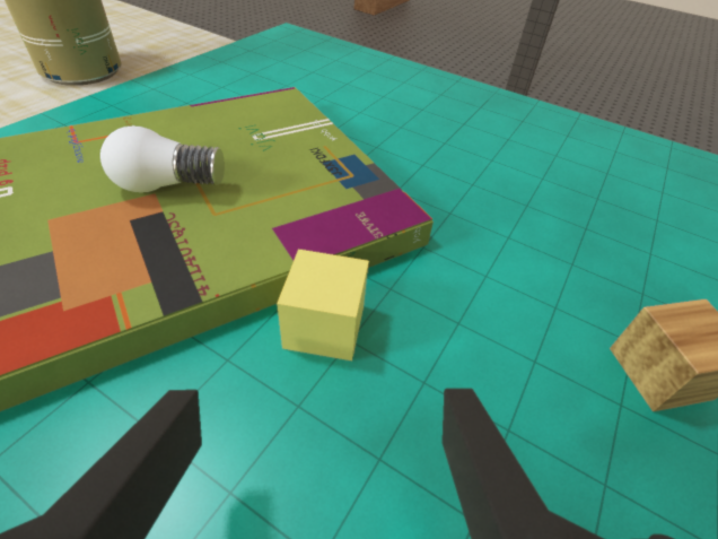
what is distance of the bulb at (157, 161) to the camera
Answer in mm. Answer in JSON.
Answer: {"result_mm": 183}
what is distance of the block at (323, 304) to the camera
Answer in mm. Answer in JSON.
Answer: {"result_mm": 147}
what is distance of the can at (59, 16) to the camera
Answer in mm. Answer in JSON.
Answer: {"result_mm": 269}
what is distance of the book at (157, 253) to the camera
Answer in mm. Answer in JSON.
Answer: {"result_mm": 174}
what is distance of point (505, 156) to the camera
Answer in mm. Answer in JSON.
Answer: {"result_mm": 272}
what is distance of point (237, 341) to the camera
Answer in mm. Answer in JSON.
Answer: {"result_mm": 167}
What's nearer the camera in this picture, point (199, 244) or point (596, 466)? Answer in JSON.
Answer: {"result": "point (596, 466)"}
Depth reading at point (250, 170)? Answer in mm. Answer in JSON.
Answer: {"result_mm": 217}
